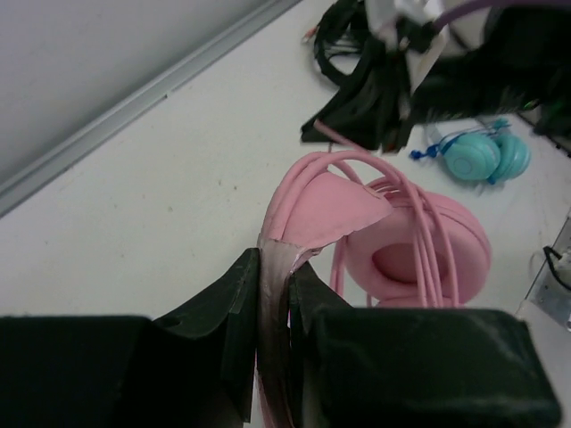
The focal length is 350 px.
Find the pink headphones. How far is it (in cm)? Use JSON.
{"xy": [411, 245], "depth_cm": 23.1}
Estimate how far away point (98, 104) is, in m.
0.61
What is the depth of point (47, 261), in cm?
49.5
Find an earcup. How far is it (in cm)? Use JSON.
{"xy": [473, 158], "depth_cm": 60.5}
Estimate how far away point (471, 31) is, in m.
0.74
